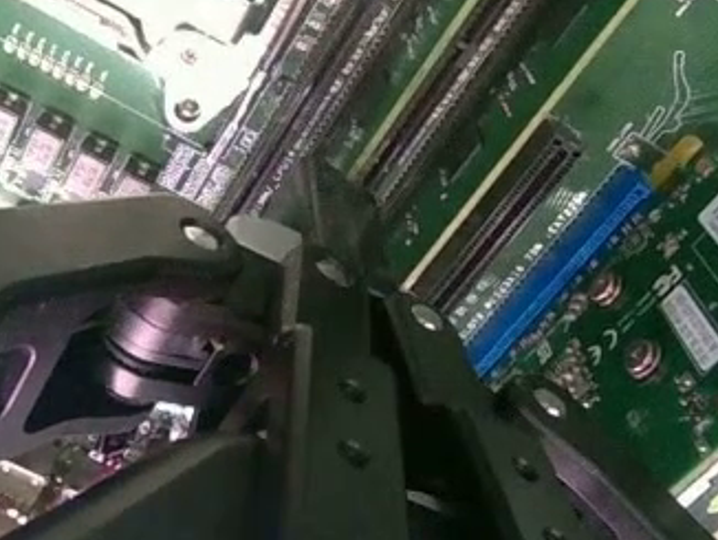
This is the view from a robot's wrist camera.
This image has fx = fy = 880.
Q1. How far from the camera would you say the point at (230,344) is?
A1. 0.117m, roughly.

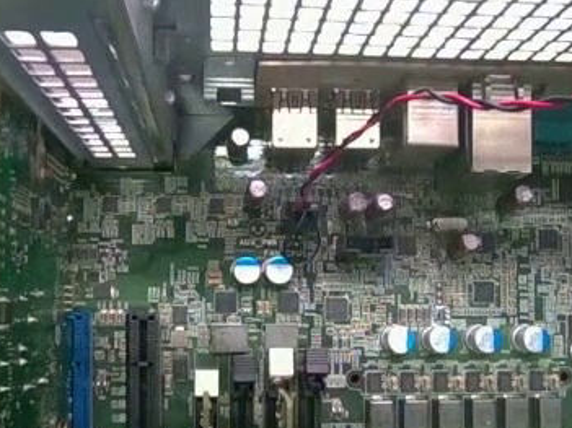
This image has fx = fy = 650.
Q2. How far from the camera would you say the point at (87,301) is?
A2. 0.187m, roughly.

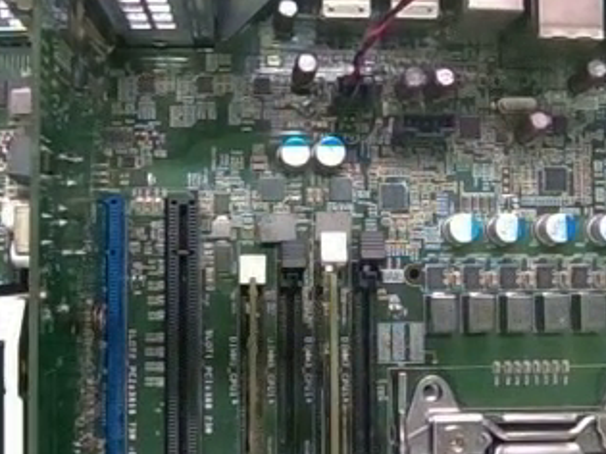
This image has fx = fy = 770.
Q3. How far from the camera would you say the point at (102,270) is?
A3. 0.190m, roughly.

